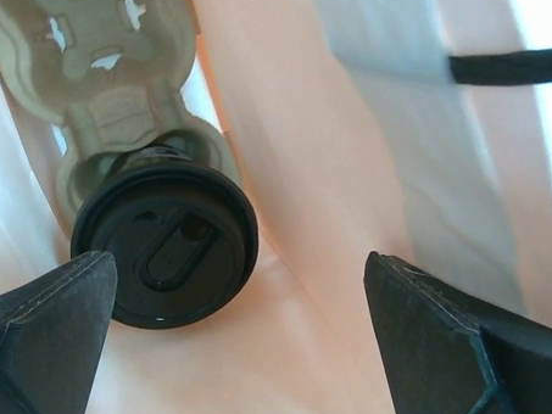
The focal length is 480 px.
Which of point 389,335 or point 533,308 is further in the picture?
point 389,335

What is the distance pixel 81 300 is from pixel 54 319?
1.7 centimetres

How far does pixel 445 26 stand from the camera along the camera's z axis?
0.326 feet

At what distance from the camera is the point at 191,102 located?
0.820 ft

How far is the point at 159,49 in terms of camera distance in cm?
23.6

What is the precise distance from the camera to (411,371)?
0.387 ft

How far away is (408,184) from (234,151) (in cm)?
14.5

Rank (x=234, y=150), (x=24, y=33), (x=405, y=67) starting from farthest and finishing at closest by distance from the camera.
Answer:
(x=234, y=150)
(x=24, y=33)
(x=405, y=67)

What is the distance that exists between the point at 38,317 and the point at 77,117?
6.47 inches

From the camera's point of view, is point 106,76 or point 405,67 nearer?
point 405,67

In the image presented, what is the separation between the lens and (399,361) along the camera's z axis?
0.412 ft

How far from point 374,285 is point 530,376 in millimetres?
77

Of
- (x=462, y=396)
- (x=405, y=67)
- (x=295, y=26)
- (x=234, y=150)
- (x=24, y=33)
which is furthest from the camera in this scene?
(x=234, y=150)

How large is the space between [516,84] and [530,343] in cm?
4.6

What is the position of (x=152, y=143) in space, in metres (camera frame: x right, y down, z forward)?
(-0.065, -0.034, 0.249)

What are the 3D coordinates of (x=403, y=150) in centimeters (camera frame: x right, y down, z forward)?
(3.3, -1.5, 12.8)

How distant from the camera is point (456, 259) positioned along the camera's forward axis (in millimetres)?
124

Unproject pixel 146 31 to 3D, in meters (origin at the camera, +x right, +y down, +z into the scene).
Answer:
(-0.065, -0.088, 0.233)

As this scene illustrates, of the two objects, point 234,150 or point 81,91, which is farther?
point 234,150

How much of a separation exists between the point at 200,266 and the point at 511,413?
177 mm

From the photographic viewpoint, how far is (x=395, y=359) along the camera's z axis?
12.9cm

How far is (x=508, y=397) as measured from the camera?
77mm

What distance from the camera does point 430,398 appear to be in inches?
4.21
